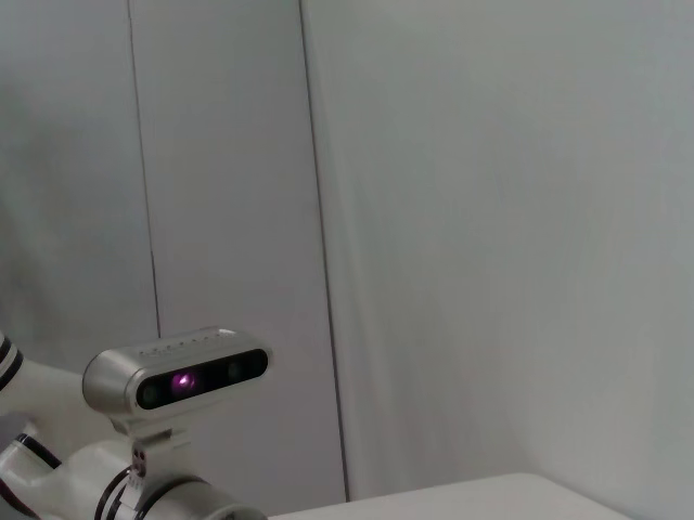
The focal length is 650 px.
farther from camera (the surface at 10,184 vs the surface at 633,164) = the surface at 10,184
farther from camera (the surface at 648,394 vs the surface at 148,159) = the surface at 148,159
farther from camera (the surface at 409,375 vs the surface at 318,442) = the surface at 318,442
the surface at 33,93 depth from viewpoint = 1031 mm
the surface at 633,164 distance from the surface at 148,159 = 783 mm
